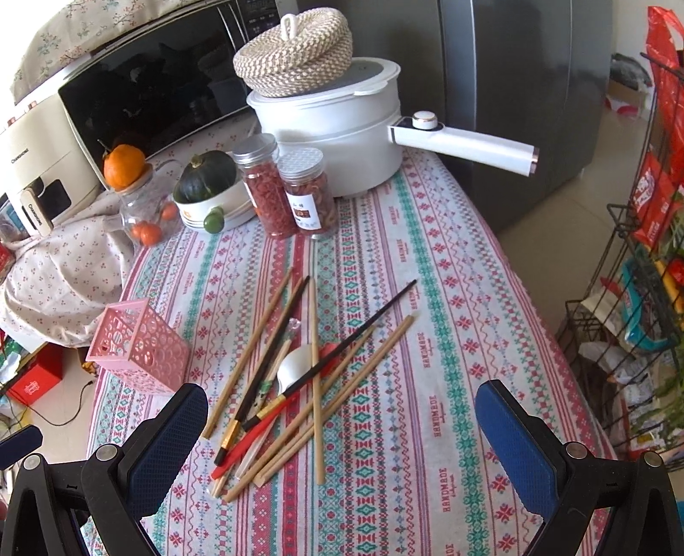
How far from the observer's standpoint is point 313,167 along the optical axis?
0.35 meters

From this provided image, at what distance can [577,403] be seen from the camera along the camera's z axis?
0.752 ft

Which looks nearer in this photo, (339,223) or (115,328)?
(115,328)

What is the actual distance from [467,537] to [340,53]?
0.55m

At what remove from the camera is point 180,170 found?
1.764 ft

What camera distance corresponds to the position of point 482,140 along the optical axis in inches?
13.96

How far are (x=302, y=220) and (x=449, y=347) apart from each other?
0.24m

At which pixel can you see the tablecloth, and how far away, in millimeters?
[428,300], 348 millimeters

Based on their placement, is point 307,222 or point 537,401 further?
point 307,222

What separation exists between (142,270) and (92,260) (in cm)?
21.8

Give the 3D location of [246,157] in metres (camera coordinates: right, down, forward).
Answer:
(-0.120, -0.159, 0.350)

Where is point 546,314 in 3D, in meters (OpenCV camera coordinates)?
(0.494, 0.066, 0.647)

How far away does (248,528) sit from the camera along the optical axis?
0.22 meters

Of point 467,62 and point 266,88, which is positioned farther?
point 467,62

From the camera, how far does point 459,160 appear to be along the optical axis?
1.837 ft

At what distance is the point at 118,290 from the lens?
0.62 meters

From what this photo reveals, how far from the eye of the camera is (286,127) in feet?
1.25

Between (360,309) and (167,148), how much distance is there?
1.686 ft
